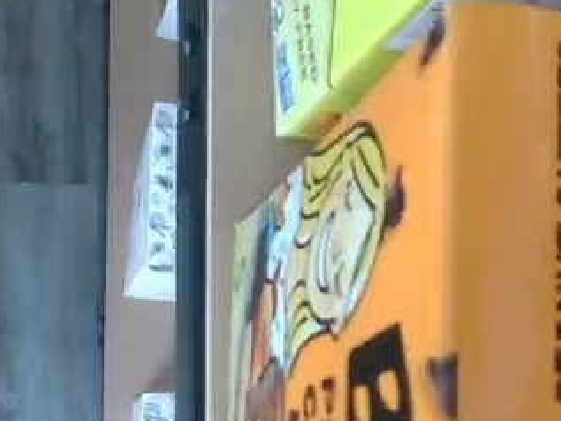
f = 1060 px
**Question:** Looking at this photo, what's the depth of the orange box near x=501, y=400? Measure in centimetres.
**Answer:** 12.9

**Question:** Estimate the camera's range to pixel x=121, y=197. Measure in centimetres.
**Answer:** 93.6

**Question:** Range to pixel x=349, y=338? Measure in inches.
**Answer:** 6.5

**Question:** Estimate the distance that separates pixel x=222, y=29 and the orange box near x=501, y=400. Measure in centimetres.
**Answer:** 18.5

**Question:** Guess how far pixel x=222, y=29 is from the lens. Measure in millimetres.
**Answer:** 295

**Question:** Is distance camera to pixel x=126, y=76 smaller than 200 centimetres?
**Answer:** yes

